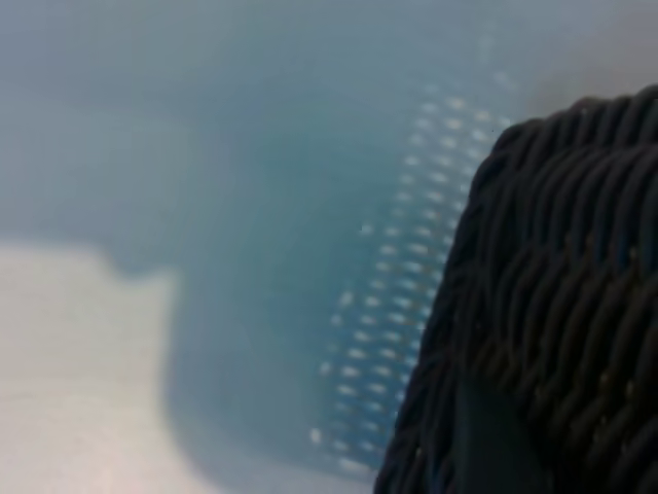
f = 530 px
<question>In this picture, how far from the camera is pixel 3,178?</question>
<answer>It's 12.4cm away.</answer>
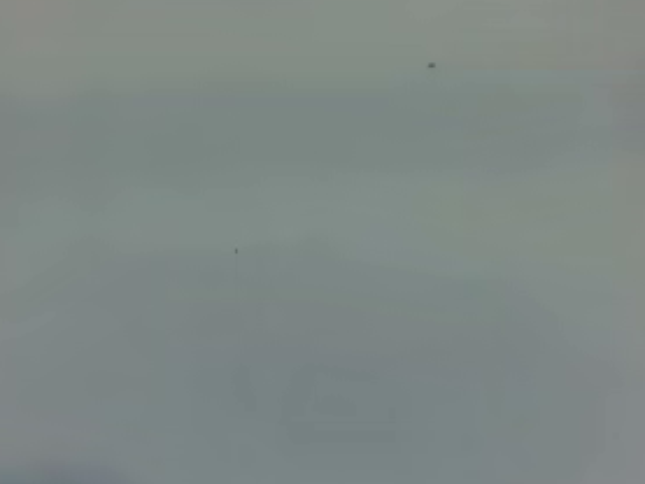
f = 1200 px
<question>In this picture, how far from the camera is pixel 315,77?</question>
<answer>It's 31.6cm away.</answer>
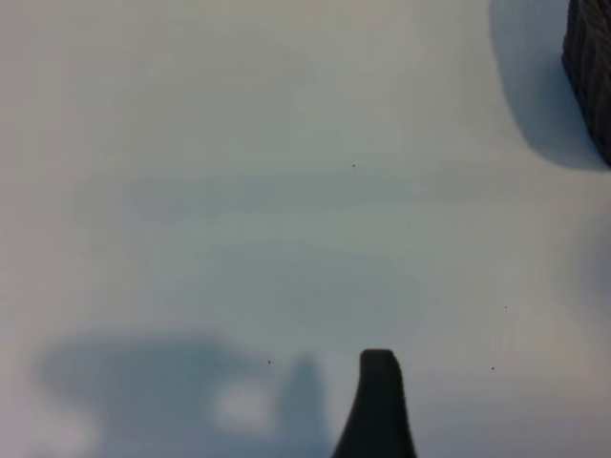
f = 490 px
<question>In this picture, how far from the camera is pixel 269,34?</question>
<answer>It's 37.5cm away.</answer>
